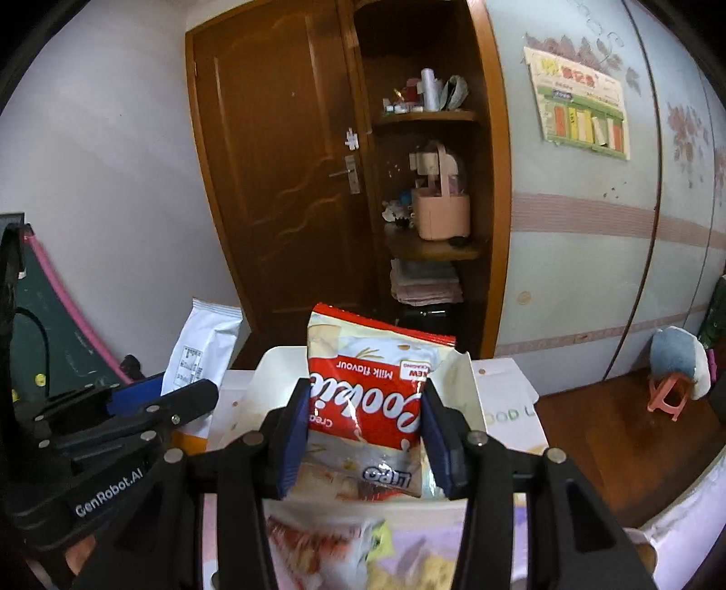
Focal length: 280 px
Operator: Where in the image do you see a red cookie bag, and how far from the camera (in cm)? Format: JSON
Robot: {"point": [368, 381], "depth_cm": 11.0}
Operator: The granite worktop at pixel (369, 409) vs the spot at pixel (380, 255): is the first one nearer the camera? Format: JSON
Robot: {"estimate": null}
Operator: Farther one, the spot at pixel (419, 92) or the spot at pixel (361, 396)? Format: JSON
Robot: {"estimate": "spot at pixel (419, 92)"}
